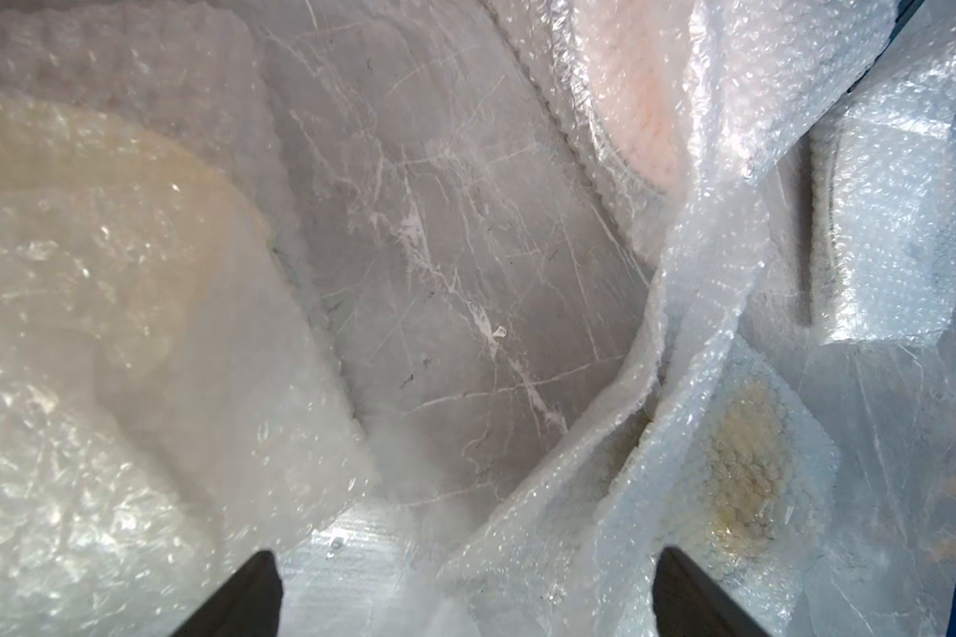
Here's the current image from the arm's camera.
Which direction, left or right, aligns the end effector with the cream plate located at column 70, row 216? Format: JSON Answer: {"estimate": "left"}
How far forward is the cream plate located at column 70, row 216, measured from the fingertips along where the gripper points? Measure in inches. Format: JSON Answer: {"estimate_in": 2.2}
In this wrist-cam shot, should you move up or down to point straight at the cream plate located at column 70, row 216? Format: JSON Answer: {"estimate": "up"}
